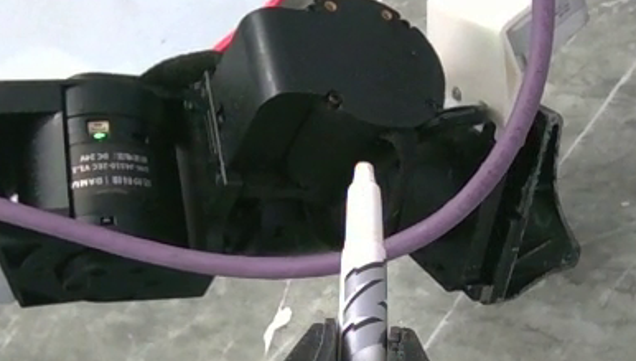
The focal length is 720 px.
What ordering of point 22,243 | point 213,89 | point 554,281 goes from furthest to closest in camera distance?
point 554,281, point 213,89, point 22,243

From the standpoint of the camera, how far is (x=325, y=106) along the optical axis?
226mm

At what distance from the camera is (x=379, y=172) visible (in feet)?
0.82

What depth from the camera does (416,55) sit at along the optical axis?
0.25 metres

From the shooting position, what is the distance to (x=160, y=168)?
0.27 meters

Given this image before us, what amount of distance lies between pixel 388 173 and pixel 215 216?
6.4 cm

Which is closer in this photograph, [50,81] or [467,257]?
[50,81]

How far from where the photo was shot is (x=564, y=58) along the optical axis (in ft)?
1.52

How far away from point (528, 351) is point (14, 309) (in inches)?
17.53

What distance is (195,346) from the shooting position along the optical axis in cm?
52.7

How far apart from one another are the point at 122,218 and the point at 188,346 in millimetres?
302

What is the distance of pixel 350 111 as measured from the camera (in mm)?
225

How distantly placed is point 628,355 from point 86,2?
0.48 m

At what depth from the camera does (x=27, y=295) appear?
26.7cm

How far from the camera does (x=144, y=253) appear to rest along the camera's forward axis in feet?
0.78

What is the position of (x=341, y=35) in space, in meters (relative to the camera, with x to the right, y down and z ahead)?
(0.008, -0.047, 0.238)

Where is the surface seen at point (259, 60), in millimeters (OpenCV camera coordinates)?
(-17, -36, 227)

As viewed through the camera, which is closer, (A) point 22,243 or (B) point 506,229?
(A) point 22,243

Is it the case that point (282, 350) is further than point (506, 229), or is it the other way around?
point (282, 350)

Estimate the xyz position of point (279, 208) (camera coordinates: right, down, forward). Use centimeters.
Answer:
(-1.4, 1.1, 27.5)

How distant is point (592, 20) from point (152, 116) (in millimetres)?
313

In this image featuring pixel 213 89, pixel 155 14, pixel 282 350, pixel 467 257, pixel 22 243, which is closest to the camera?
pixel 22 243

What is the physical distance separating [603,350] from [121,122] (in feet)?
0.94
